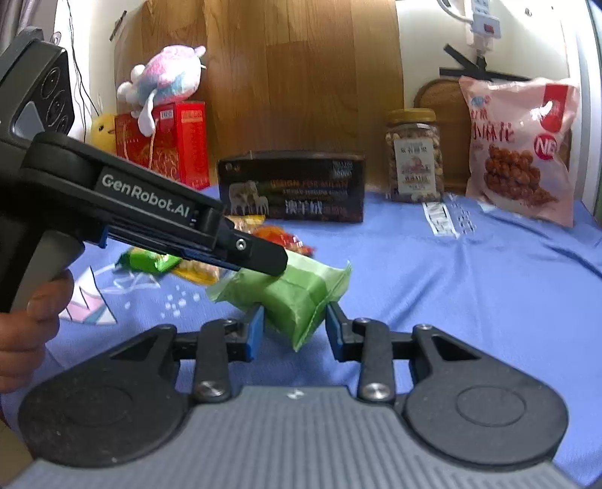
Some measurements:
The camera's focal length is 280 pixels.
closer to viewer the spot at 274,313 vs the spot at 199,44: The spot at 274,313.
closer to viewer the spot at 183,207 vs the spot at 222,35: The spot at 183,207.
closer to viewer the spot at 58,158 vs the spot at 342,55: The spot at 58,158.
the spot at 153,199 distance from viewpoint: 4 inches.
Distance (the spot at 222,35, the spot at 342,55): 11 inches.
estimated 3D distance, the spot at 183,207 to the spot at 199,44: 24 inches.
estimated 3D distance, the spot at 153,199 to the spot at 274,313: 3 inches.
